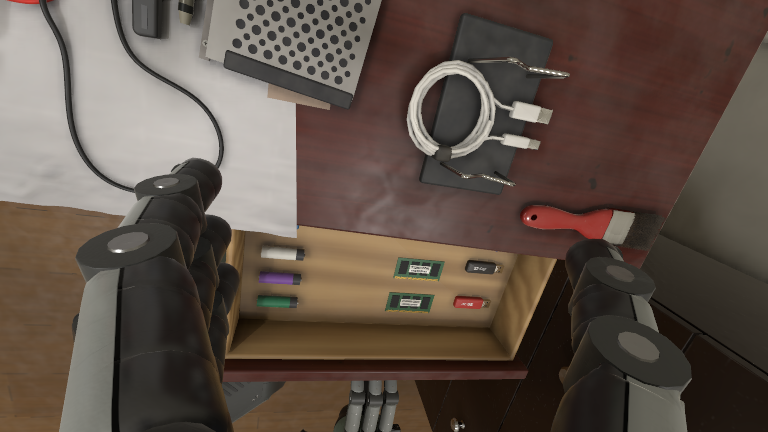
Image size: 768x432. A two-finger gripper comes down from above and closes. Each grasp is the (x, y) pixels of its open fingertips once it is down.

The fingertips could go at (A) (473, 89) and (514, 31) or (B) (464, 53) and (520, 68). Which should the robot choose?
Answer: A

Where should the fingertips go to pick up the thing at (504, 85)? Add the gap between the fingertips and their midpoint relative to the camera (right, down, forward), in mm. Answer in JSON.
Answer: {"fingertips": [[457, 118], [545, 137]], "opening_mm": 86, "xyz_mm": [100, -74, 285]}

